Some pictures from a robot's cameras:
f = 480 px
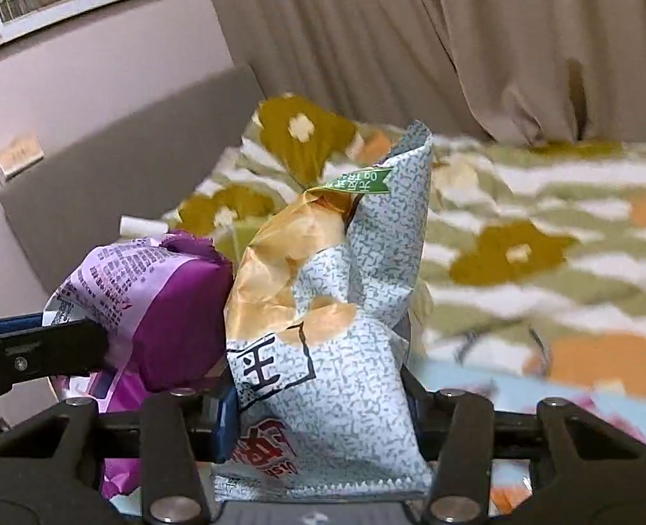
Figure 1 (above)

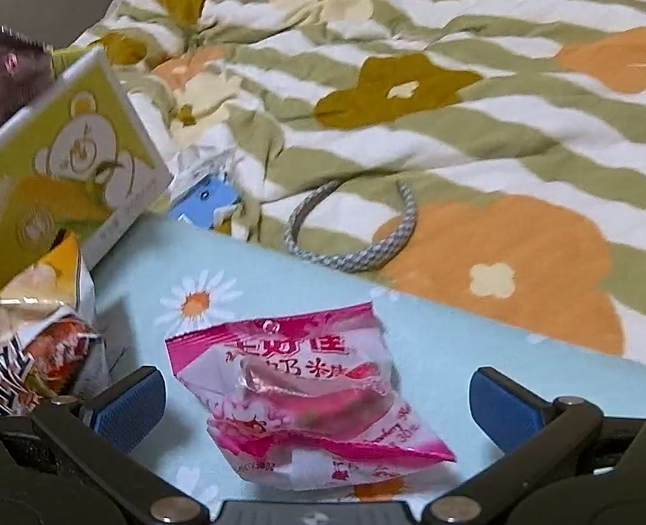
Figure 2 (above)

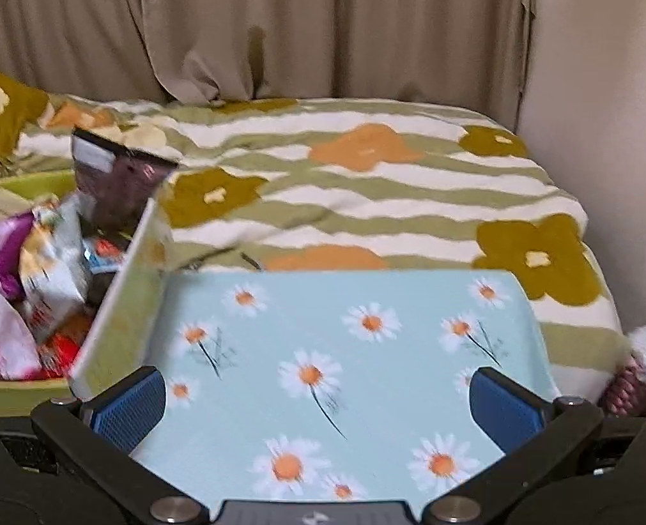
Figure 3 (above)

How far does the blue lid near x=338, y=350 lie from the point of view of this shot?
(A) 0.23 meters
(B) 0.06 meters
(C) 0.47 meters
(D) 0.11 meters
(C)
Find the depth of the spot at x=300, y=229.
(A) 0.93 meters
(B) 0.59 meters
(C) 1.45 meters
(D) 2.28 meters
(A)
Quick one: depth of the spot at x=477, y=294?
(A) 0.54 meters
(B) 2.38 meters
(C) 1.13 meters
(A)
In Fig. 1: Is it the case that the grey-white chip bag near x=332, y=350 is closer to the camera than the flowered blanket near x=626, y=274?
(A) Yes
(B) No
(A)
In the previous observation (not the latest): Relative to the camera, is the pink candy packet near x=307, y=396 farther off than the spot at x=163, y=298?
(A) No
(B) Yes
(A)
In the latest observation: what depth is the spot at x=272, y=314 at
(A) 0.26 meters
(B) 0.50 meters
(B)
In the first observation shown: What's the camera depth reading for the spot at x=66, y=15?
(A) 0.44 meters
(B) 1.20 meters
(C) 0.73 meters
(B)
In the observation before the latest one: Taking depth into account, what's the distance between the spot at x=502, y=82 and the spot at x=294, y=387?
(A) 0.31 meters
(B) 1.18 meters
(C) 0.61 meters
(C)
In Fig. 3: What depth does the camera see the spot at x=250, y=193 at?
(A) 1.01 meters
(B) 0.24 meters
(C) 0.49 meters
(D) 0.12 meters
(A)
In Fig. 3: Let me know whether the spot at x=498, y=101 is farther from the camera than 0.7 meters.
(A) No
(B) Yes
(B)
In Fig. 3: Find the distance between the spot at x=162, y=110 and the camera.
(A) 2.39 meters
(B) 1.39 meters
(B)
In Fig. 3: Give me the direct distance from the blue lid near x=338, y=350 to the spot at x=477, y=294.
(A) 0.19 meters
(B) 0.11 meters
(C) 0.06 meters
(A)
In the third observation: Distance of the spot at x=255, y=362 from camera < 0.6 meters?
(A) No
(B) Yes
(B)
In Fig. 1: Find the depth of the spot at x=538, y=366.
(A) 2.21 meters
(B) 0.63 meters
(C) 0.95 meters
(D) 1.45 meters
(B)
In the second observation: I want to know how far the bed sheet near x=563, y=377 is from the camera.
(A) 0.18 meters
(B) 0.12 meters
(A)
